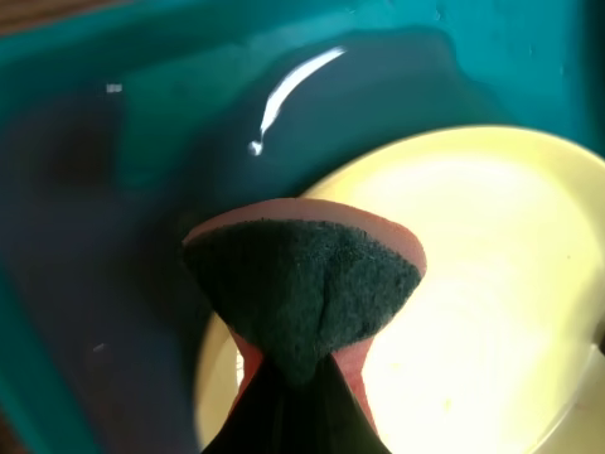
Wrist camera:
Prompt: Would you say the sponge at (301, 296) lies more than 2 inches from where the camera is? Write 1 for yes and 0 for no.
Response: 1

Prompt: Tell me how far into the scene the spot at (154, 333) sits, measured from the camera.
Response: The spot at (154, 333) sits about 5.9 inches away.

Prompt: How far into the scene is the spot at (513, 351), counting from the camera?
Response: Approximately 7.1 inches.

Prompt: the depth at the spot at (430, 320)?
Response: 6.6 inches.

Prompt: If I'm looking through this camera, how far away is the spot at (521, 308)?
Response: I'd say 6.9 inches.

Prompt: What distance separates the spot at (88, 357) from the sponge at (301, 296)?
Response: Roughly 4.2 inches.

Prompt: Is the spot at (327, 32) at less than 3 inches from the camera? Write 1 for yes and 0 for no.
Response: 0

